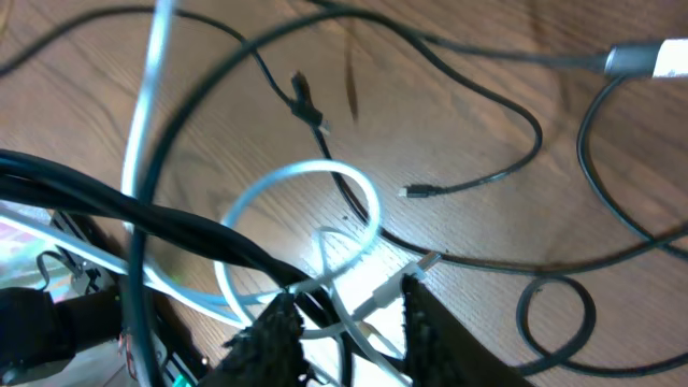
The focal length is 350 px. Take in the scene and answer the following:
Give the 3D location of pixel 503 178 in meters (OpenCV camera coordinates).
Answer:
(0.128, -0.010, 0.274)

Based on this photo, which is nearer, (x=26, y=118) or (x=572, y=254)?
(x=572, y=254)

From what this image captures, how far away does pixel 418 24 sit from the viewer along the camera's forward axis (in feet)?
0.993

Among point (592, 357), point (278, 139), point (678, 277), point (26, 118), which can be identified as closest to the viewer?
point (678, 277)

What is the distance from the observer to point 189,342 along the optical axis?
0.423 m

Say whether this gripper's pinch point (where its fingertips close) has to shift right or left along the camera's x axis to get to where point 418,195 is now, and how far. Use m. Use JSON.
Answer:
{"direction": "right", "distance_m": 0.068}

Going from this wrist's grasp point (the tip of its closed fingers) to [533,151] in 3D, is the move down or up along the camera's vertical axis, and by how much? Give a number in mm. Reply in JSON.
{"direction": "up", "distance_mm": 66}

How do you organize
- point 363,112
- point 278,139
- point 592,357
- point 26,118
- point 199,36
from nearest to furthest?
point 592,357 < point 363,112 < point 278,139 < point 199,36 < point 26,118

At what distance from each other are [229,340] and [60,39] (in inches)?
21.32

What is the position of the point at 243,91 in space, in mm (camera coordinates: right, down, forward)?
(-108, -111, 386)

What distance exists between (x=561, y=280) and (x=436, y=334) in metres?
0.243

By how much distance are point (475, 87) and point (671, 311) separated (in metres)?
0.204

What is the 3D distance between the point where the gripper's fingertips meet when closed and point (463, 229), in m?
0.217

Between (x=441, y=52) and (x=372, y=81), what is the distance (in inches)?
2.52

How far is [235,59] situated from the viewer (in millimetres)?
391

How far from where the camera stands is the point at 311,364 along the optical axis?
0.346 metres

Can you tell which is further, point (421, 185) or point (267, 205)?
point (267, 205)

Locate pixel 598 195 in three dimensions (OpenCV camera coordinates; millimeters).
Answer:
(183, 2, 245)

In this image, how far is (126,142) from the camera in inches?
18.72

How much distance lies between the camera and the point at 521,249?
268mm

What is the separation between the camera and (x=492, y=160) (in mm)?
277

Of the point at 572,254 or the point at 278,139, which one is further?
the point at 278,139

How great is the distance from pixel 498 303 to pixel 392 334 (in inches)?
3.75

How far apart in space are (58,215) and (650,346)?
0.692 metres

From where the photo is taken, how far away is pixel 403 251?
308 mm

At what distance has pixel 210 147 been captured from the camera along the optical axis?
40.8 cm

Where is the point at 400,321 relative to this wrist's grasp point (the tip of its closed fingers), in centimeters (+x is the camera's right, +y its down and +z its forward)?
(5.3, 8.1, 21.5)
